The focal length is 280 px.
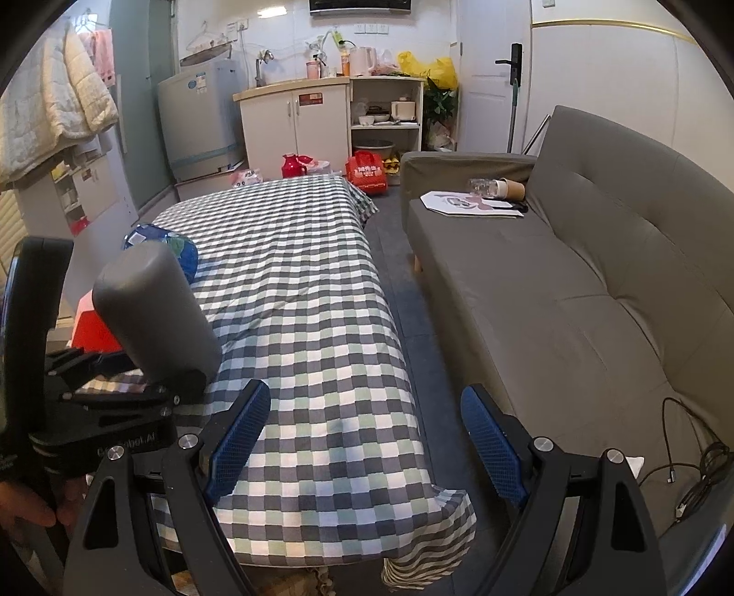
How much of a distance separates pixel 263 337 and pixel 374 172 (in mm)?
1677

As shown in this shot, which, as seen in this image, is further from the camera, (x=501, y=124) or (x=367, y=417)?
(x=501, y=124)

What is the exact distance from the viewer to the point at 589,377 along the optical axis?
0.401 metres

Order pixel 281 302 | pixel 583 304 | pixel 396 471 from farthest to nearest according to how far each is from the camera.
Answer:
pixel 583 304
pixel 281 302
pixel 396 471

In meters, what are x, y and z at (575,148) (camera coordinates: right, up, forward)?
(0.688, 0.526, 0.629)

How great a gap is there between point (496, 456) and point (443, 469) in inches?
25.01

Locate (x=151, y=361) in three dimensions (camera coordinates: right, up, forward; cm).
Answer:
(-14.2, -3.5, 14.4)

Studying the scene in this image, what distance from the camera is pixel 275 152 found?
5.325 feet

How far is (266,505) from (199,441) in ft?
0.301

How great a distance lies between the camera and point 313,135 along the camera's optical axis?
5.167ft

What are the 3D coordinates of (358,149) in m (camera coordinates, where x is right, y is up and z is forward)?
(-0.063, 1.091, 1.725)

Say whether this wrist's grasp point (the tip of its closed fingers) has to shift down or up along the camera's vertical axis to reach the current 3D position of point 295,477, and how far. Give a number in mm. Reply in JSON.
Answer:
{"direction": "down", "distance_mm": 62}

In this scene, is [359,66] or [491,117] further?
[359,66]

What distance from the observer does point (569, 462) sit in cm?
5.8

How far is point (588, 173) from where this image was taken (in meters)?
0.597

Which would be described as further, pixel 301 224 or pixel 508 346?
pixel 508 346

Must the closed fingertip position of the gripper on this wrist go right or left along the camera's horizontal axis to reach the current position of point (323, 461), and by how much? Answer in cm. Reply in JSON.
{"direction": "left", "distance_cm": 2.7}

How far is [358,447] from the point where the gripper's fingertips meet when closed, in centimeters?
5.1

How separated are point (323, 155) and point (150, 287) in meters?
1.855

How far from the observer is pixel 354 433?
158 millimetres

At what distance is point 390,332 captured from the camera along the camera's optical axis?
22.4 centimetres

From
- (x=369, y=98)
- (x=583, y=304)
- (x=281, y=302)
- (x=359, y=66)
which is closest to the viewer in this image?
(x=281, y=302)

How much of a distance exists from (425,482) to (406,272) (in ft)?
3.462

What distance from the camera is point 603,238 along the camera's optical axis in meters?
0.579

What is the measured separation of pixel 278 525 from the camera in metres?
0.116

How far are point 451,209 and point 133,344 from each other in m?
0.901

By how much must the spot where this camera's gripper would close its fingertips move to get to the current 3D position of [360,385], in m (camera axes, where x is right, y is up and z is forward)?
(-0.006, -0.014, 0.052)
